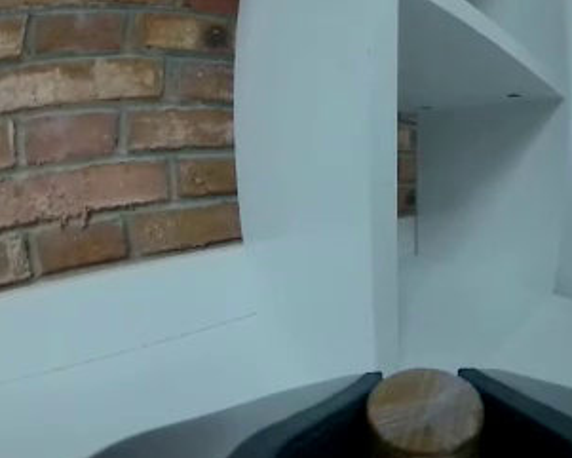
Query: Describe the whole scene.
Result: The view looks into a white shelving unit with upright panels and a horizontal shelf at the upper right. A brick surface in reddish and tan tones shows through the open back on the left. At the bottom, dark gripper fingers hold an object with a round, brown, wood-grained top.
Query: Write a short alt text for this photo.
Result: A gripper holds a round, brown wooden-looking object in front of white shelving with brick visible behind it.
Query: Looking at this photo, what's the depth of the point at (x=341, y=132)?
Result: 13 centimeters
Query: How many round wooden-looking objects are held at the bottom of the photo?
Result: There is one round wooden-looking object.
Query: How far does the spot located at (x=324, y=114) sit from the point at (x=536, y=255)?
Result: 30 centimeters
